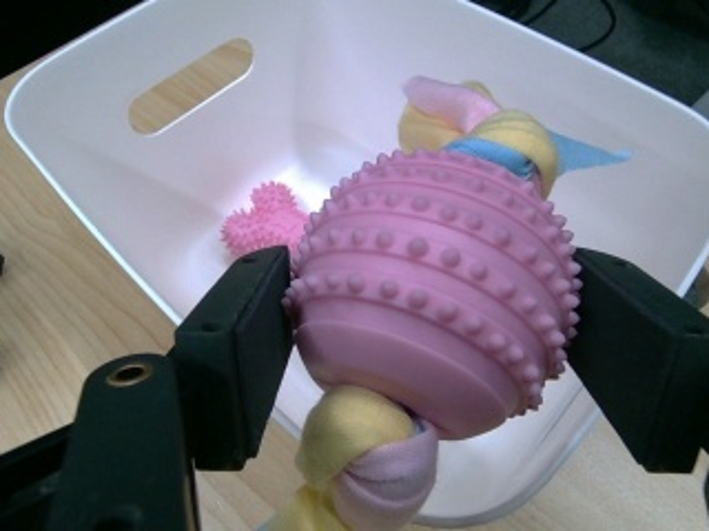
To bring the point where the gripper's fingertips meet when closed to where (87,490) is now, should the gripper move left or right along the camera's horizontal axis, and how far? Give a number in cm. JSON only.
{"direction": "left", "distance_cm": 4.5}

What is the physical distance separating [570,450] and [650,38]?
164.8 centimetres

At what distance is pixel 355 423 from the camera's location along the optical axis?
0.079 meters

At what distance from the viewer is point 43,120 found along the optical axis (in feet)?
0.729

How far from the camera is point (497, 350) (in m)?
0.075

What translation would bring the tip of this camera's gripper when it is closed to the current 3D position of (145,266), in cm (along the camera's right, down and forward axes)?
(-12.8, -0.8, 15.3)

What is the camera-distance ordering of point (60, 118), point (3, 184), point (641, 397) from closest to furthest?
point (641, 397) → point (60, 118) → point (3, 184)

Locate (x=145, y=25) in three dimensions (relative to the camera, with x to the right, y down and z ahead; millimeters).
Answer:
(-100, -115, 237)

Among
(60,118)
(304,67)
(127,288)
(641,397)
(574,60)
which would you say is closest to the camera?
(641,397)

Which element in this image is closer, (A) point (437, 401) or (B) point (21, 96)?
(A) point (437, 401)

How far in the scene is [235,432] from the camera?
75mm

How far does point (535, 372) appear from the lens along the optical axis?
7.9 centimetres

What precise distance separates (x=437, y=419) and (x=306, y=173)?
0.294 meters

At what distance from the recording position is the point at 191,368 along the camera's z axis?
2.86 inches

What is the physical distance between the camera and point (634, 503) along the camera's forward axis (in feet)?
0.767

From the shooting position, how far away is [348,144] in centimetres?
35.3

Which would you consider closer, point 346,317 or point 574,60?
point 346,317

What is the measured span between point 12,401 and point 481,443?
277mm

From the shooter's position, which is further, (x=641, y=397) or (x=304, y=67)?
(x=304, y=67)

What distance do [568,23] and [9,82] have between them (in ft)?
4.861

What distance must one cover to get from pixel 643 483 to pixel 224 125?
31.2 centimetres

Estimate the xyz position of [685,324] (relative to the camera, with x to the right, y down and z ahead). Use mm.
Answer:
(51, 9, 70)

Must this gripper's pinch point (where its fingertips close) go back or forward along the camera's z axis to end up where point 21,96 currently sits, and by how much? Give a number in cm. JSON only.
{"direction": "forward", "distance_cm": 9.9}

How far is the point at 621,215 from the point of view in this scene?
0.215 meters

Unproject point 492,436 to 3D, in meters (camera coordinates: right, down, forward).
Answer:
(0.074, 0.091, 0.250)

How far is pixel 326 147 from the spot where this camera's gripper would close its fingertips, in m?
0.266

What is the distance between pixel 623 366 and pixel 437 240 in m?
0.039
